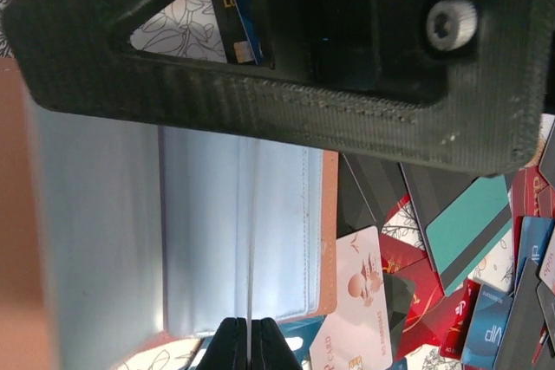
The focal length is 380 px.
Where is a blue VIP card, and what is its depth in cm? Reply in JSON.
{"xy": [492, 308], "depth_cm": 25.8}
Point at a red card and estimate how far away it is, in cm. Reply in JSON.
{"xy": [451, 348], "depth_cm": 24.6}
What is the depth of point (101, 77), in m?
0.06
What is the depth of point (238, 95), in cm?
5.9
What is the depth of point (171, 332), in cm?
14.9
